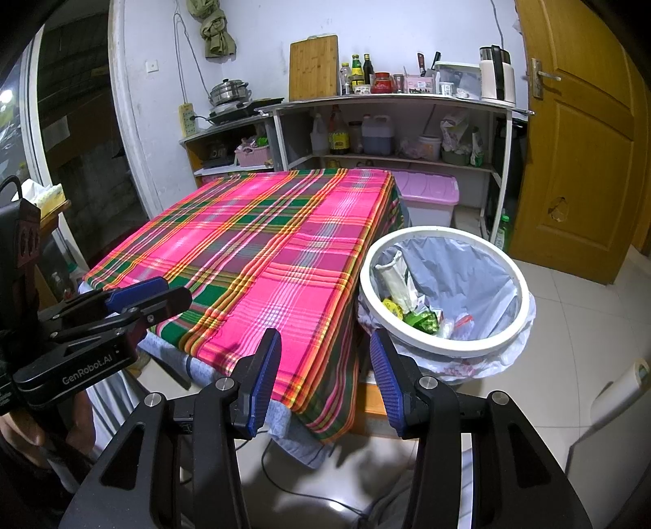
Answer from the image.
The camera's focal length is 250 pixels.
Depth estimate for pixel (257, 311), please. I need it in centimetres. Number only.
25.7
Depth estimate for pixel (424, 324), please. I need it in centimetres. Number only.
31.9
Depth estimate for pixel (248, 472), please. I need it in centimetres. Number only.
49.3
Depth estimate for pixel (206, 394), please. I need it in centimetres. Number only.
6.8
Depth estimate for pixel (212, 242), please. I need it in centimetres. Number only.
39.8
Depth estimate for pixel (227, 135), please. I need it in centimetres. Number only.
128.9
